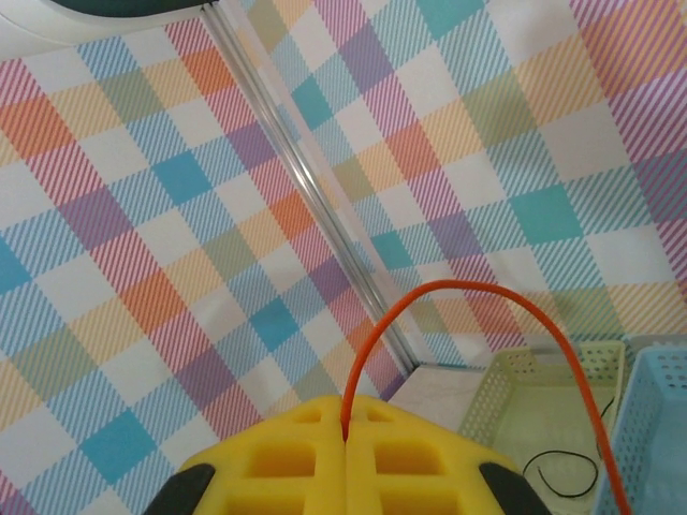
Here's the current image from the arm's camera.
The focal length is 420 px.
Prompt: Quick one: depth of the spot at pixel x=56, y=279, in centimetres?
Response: 67.8 centimetres.

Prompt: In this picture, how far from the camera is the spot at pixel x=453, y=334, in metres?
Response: 0.922 metres.

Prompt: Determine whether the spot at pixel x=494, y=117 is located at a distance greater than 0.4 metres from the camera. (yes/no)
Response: Yes.

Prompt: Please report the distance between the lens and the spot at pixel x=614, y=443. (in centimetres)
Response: 48.6 centimetres.

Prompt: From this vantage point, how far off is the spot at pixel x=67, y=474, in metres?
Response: 0.650 metres.

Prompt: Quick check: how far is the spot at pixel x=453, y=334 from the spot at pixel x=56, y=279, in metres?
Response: 0.762 metres.

